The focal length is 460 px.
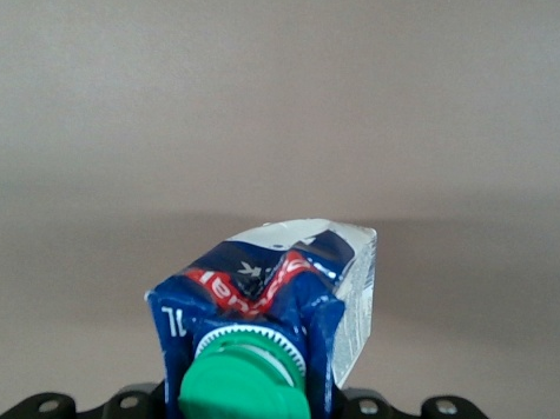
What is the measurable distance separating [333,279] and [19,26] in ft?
1.26

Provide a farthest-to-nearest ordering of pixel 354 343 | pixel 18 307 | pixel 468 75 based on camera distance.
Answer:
pixel 18 307 → pixel 468 75 → pixel 354 343

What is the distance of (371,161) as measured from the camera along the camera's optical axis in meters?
0.38

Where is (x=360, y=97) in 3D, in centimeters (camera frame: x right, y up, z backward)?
(6.5, 9.2, -36.9)

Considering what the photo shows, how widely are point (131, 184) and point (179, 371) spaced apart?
306 mm

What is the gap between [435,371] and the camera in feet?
1.34

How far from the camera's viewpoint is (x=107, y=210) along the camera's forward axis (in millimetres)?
411

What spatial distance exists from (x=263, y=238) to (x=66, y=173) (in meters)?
0.30

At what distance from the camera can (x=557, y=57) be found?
34.8cm

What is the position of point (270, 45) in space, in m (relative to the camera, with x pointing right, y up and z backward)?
(-0.008, 0.134, -0.368)

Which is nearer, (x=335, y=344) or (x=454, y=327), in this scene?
(x=335, y=344)

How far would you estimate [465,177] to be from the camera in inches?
14.67

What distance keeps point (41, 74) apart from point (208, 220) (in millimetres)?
191

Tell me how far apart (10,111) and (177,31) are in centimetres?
16.8

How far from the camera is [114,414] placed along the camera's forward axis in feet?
0.36

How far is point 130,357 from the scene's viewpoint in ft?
1.44

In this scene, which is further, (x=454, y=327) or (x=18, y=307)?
(x=18, y=307)

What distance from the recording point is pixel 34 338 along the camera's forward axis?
0.44 m

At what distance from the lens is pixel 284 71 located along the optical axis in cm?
37.1

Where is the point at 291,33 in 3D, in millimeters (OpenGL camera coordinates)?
(10, 142, -364)

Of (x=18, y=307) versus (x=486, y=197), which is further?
(x=18, y=307)

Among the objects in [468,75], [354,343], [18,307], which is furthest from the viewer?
[18,307]

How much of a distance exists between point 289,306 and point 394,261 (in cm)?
28.6
